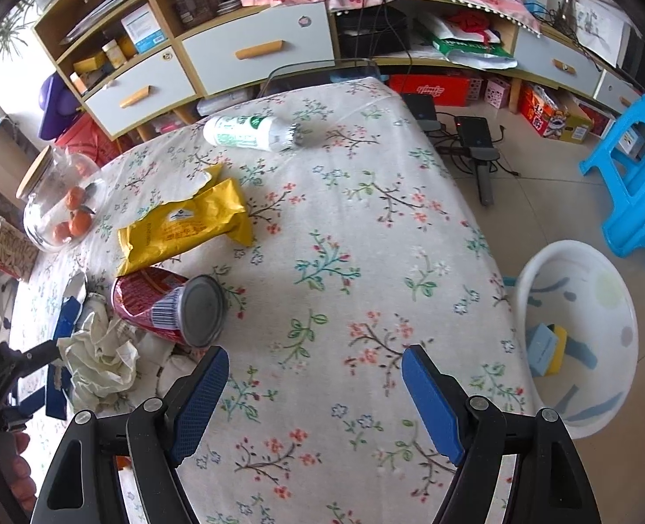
Camera distance of the tipped red can at [168, 307]? Answer: 5.8 inches
Camera distance of the flowered tablecloth at [358, 241]? Answer: 8.0 inches
Camera distance of the point at [476, 352]? Answer: 6.1 inches
Camera distance of the point at [216, 76]? Answer: 22.4 inches
Camera distance of the point at [362, 81]? Answer: 12.1 inches
Camera distance of the point at [251, 204]? Answer: 9.3 inches
